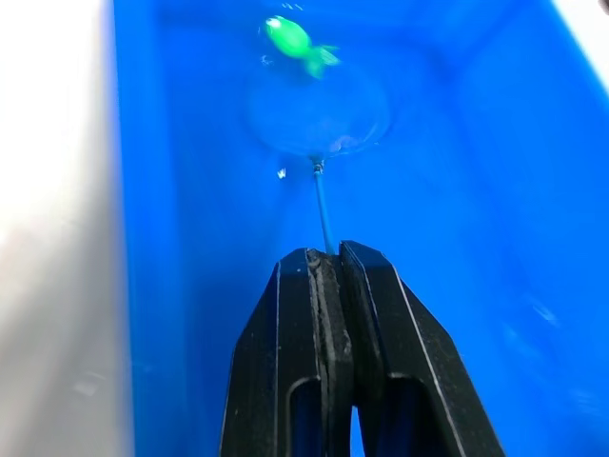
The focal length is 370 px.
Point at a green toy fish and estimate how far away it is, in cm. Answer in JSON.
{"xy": [284, 32], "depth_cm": 17.5}
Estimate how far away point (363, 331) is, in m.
0.063
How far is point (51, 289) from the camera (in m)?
0.131
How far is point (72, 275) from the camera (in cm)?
13.5
